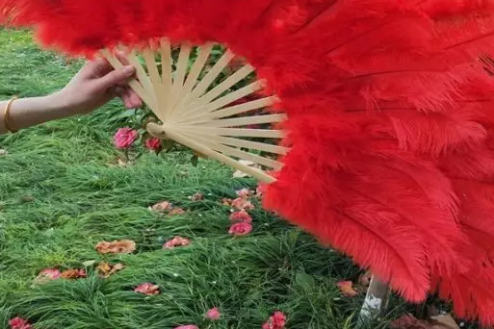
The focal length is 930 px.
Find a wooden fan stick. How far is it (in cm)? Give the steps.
Pixel: (209, 152)
Edge pixels: (147, 124), (274, 181)
Apparent size = √((274 − 147)² + (181 − 124)²) = 139 px
Real size ≈ 19.1 cm
Depth = focal length × real size / apparent size = 930 × 19.1 / 139 = 127.8 cm
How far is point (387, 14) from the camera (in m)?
1.227
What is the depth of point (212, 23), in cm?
125.7
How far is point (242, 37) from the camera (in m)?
1.257
